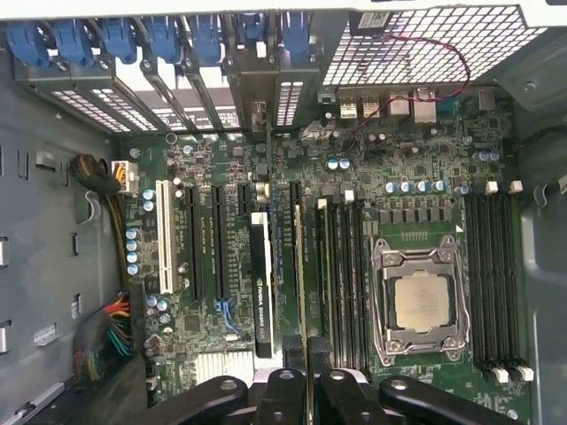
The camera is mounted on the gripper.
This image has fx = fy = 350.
Query: In the actual world, the surface at (x=277, y=203) is how far from the motherboard @ (x=408, y=177)? A rough figure will do. Say it as you would aloud.
Result: four inches
Query: From where this photo was taken, how far away is the surface at (x=277, y=203)? A rough figure will do. Say it as you would aloud.
Result: eleven inches
Query: How far from the camera would you say the surface at (x=157, y=61) is? A rough figure will do. Say it as you would aloud.
Result: seven inches
Query: Is the processor socket @ (x=419, y=300) less than 22 inches away from where the picture was taken?
Result: yep
Query: From the camera, how far is the motherboard @ (x=408, y=177)? A rough figure will do. Say it as you would aloud.
Result: eleven inches
Query: Straight-line distance, the surface at (x=441, y=61) to the surface at (x=157, y=61)? A rough figure will do. Say it as you would aloud.
Result: seven inches
